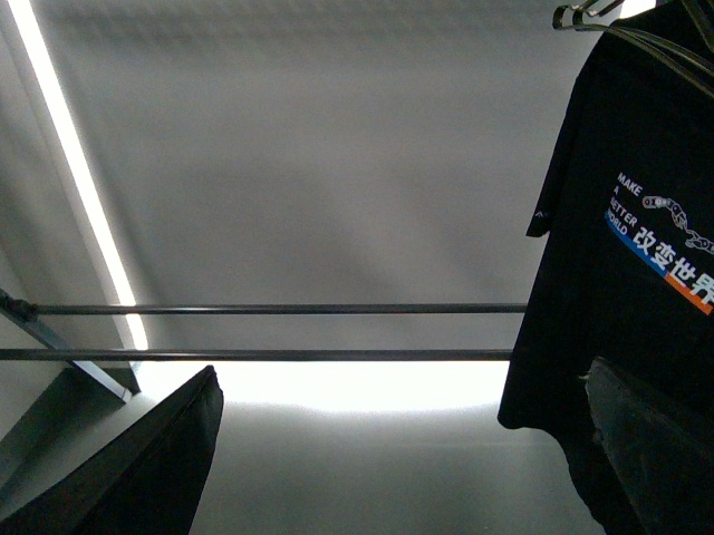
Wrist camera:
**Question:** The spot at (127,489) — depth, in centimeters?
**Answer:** 6.6 centimeters

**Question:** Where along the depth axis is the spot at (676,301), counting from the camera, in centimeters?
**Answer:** 51.7 centimeters

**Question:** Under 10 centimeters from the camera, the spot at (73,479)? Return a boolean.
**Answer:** true

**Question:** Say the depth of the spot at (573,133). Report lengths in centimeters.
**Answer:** 62.4 centimeters

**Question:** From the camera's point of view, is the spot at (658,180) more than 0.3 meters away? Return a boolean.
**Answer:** true

